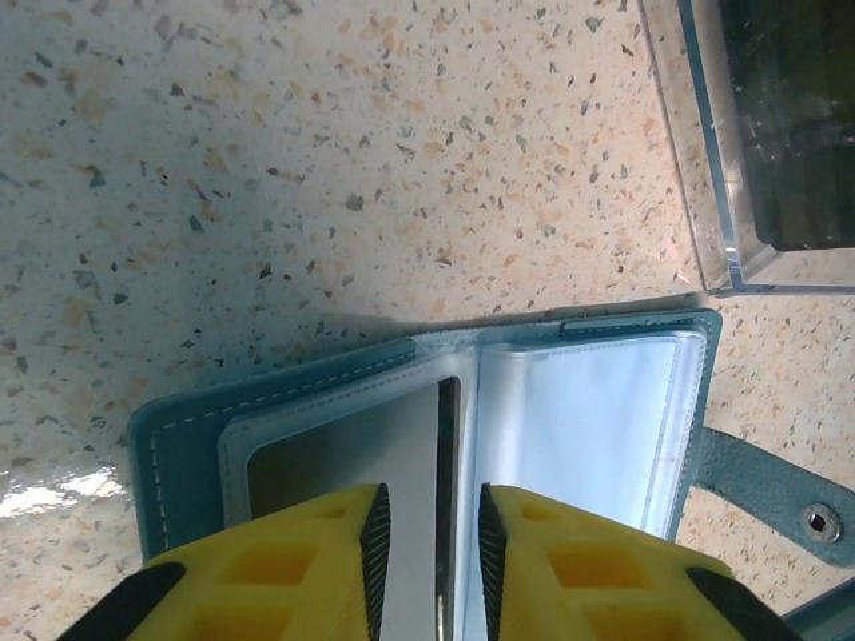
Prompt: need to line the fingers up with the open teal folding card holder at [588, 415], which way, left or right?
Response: Right

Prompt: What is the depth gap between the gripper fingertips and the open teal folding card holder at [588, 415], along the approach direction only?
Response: ~4.5 centimeters

